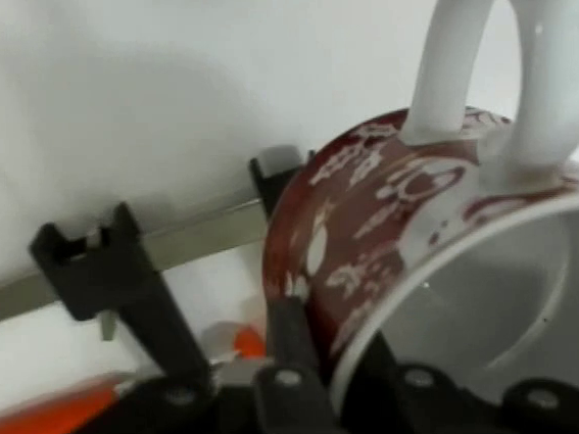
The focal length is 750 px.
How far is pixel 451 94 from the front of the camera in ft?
0.59

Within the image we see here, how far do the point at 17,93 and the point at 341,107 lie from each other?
12.9 cm

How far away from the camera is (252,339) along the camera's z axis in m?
0.35

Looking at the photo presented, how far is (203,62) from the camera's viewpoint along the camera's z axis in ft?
0.96

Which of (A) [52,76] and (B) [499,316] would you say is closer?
(B) [499,316]

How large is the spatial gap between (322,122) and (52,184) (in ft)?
0.38

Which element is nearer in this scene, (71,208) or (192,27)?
(192,27)

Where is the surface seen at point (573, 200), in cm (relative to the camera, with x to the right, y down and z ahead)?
(4.9, -0.3, 14.0)

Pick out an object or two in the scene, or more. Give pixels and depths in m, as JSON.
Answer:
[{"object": "handle", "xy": [573, 66], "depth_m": 0.128}]

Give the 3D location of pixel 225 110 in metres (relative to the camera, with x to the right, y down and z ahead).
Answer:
(-0.026, -0.043, 0.304)

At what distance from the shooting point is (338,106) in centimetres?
31.1

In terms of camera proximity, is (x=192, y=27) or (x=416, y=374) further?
(x=192, y=27)

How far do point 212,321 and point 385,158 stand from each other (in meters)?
0.18

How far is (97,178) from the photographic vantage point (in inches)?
12.17

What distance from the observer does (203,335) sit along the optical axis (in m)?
0.35

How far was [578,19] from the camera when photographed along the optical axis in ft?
0.41

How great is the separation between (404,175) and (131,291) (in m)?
0.17

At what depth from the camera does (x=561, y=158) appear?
0.467ft
